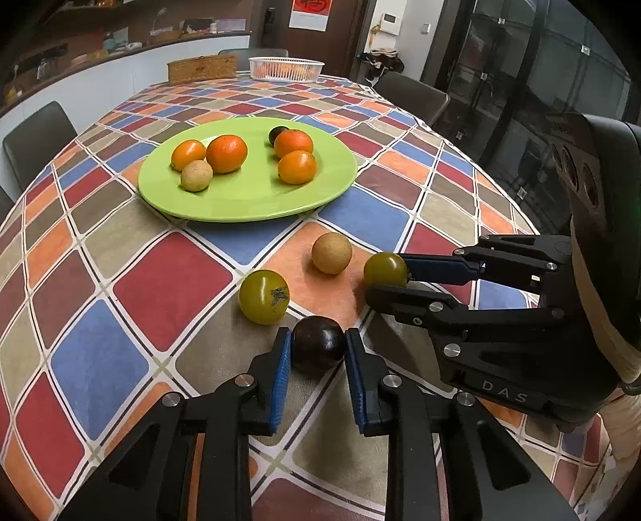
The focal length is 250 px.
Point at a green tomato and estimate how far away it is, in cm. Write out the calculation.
Location: (263, 297)
Edge pixels: (255, 323), (272, 271)
Size in pixels = √((272 - 255)² + (323 - 271)²) = 55 px
Physical size ≈ 2.8 cm
Depth = focal length × physical size / size in pixels = 250 × 2.8 / 55 = 12.7 cm
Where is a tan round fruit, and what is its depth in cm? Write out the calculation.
Location: (331, 253)
Edge pixels: (325, 274), (338, 233)
Size in pixels = √((338 - 325)² + (274 - 233)²) = 43 px
Physical size ≈ 2.7 cm
Depth = focal length × physical size / size in pixels = 250 × 2.7 / 43 = 15.7 cm
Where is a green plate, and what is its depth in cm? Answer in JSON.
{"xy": [248, 200], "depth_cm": 17.6}
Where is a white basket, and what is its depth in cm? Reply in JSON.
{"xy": [285, 67], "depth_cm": 54.1}
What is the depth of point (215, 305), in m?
0.134
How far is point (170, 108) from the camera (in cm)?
36.5
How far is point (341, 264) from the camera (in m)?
0.152
